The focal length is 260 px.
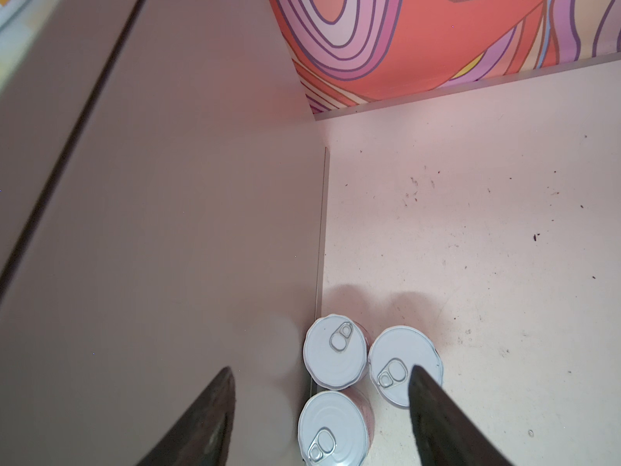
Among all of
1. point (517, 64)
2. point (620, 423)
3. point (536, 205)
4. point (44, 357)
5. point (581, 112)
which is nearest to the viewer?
point (44, 357)

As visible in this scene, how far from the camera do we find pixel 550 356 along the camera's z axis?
0.923 ft

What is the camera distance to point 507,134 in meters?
0.387

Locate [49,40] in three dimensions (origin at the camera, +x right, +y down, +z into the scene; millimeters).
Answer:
(-93, -65, 95)

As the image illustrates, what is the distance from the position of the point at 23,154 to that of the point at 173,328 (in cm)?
9.1

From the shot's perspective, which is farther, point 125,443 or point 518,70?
point 518,70

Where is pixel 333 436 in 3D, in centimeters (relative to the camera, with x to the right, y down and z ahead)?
(2.4, 19.7, 27.0)

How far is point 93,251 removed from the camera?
10.5cm

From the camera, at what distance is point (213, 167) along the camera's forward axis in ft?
0.578

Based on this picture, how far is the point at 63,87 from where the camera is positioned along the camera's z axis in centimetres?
9.8

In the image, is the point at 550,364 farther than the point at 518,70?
No

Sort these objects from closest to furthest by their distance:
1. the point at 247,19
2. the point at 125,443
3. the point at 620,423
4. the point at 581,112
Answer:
the point at 125,443, the point at 247,19, the point at 620,423, the point at 581,112

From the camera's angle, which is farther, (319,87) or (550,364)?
(319,87)

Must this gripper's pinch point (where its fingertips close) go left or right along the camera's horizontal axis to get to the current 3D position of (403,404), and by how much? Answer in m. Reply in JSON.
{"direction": "right", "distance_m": 0.093}

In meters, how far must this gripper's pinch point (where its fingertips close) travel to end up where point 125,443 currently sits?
0.089

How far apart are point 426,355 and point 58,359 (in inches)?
11.17

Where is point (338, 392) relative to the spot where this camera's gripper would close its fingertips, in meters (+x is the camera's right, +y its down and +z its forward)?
(0.030, 0.115, 0.195)

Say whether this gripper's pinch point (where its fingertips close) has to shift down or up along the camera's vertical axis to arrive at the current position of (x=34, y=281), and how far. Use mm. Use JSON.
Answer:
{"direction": "up", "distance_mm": 35}

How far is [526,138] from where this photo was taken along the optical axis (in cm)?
37.5

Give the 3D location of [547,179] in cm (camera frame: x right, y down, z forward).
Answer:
(32.2, -6.8, 34.6)

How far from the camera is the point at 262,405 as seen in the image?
0.229 m

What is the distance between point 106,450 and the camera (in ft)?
0.348

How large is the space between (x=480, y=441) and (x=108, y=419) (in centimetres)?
13.2

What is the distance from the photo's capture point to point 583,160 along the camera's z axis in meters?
0.340

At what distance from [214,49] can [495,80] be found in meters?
0.470

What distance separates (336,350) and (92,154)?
0.893 feet

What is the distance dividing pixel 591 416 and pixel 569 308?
0.326 feet
